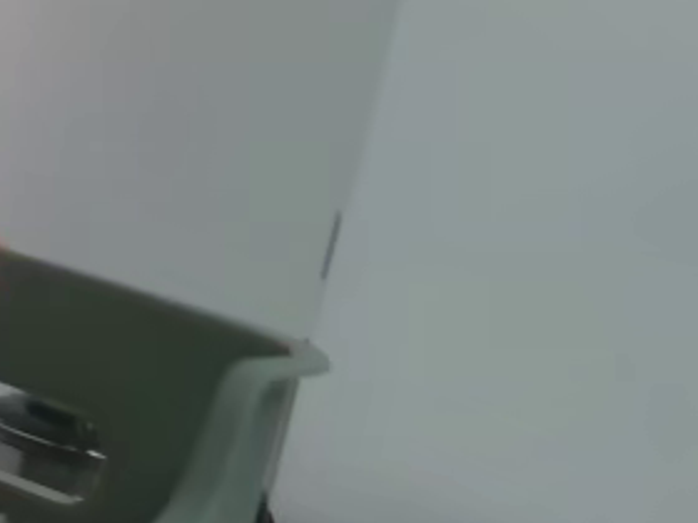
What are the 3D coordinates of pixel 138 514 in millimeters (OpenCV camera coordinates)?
(-57, 68, 408)

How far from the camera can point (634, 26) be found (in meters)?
0.919

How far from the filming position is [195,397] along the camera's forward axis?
40.2 cm

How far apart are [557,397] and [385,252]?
0.467ft

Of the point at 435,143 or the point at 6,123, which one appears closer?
the point at 6,123

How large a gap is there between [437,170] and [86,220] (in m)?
0.286

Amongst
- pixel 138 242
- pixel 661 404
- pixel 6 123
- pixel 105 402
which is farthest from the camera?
pixel 661 404

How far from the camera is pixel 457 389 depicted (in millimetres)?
947

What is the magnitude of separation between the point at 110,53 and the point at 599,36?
33.4 cm

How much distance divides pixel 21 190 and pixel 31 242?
28mm

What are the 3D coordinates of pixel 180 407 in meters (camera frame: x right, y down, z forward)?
(-0.045, 0.039, 0.404)

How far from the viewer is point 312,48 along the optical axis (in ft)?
2.929

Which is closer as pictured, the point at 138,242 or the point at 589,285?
the point at 138,242

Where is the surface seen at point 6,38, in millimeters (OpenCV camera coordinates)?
(-144, -94, 654)

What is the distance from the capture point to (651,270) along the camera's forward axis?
911mm

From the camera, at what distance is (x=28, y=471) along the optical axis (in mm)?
561

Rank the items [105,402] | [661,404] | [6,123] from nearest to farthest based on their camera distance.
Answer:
[105,402], [6,123], [661,404]

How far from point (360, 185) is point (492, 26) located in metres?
0.129

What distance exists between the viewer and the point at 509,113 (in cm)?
94.1

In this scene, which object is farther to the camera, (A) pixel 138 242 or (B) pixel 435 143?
(B) pixel 435 143

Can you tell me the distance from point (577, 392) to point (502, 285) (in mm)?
81

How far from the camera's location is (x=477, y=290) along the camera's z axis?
0.945 meters

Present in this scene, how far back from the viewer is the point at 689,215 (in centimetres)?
90.6
